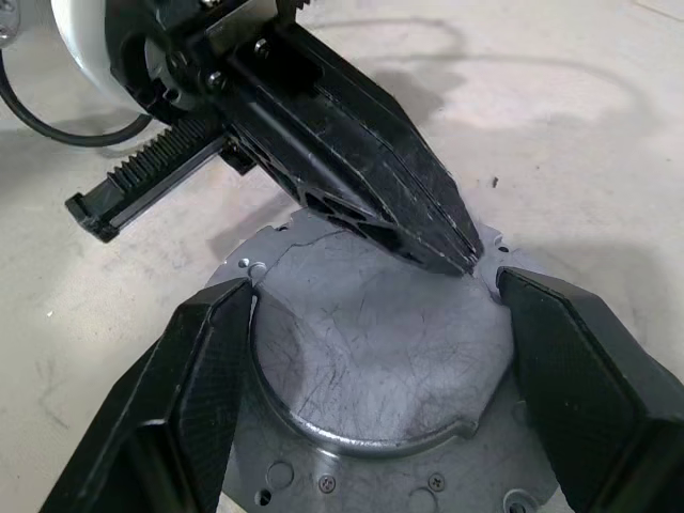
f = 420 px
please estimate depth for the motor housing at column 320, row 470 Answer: Maybe 8 centimeters.
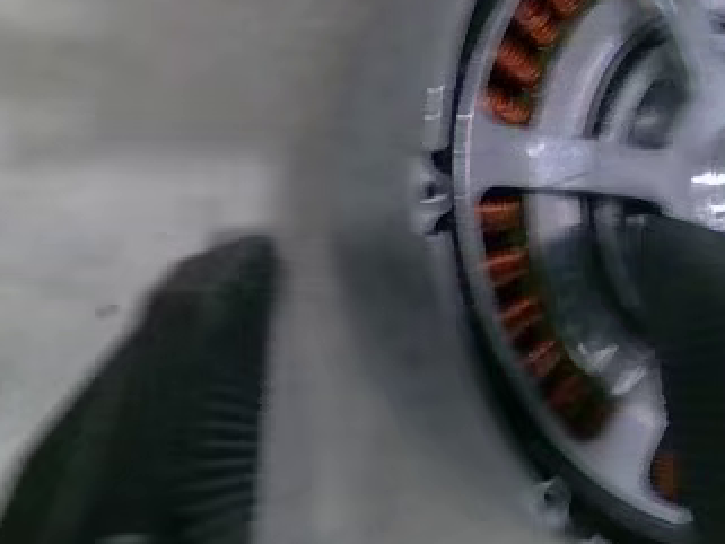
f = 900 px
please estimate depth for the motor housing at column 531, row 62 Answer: Maybe 11 centimeters.
